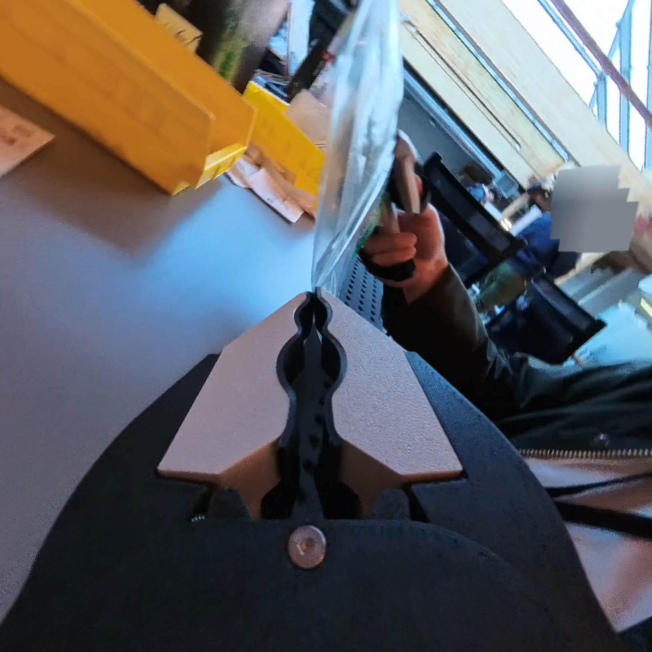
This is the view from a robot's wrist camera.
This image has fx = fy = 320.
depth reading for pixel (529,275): 227 cm
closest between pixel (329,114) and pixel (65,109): pixel (65,109)
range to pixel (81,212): 25 cm
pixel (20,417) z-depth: 15 cm
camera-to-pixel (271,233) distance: 48 cm
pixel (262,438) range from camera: 7 cm
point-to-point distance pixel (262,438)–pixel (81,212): 29 cm
